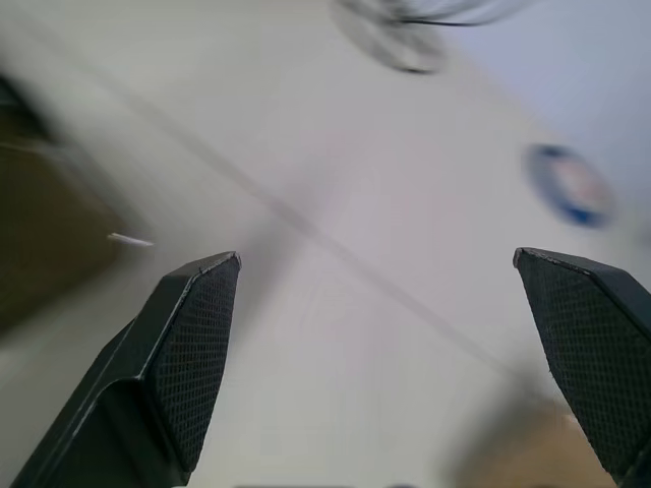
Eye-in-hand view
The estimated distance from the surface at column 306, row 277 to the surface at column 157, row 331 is 0.203 m.
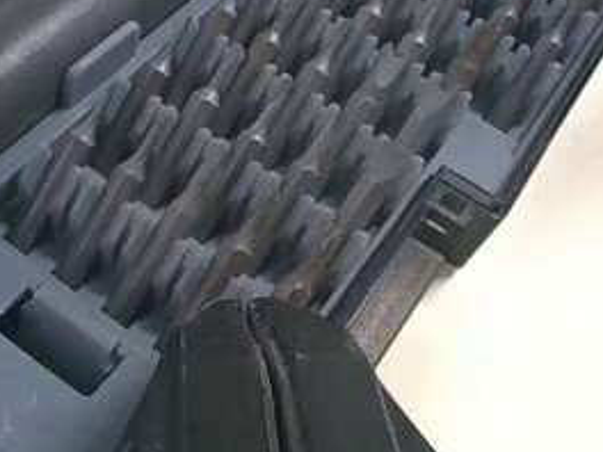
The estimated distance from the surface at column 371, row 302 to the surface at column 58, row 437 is 0.047 m.
